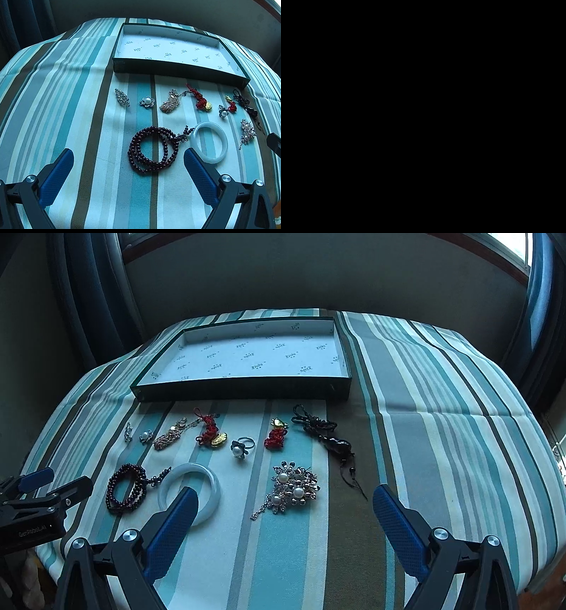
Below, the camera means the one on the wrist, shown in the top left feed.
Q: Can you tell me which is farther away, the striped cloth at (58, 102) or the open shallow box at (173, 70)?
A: The open shallow box is further.
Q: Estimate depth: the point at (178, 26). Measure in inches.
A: It's roughly 18.4 in from the lens.
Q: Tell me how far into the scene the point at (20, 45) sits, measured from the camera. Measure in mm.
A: Approximately 473 mm.
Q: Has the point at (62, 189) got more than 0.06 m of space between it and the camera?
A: Yes.
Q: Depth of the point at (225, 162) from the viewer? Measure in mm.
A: Close to 175 mm.
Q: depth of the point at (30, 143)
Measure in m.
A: Roughly 0.162 m.
